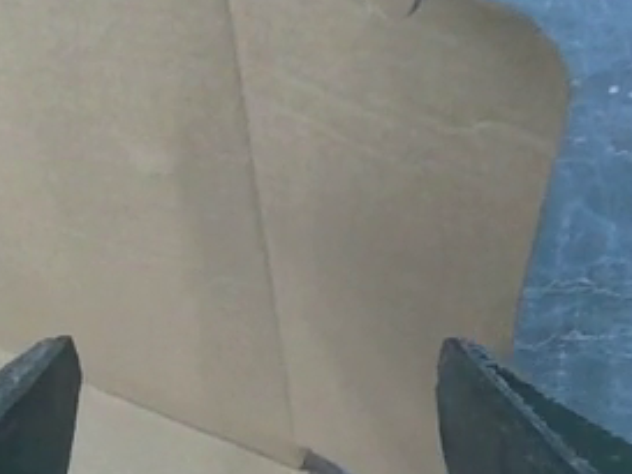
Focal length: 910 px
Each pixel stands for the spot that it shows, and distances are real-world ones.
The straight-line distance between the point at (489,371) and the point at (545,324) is 0.197m.
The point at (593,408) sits 0.305m from the camera.
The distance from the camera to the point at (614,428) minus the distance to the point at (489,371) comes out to 0.174m.
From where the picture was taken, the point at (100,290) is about 0.257m away.
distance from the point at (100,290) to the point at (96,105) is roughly 0.090m
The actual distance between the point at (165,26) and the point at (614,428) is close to 0.218m.
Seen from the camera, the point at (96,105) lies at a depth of 0.179m.
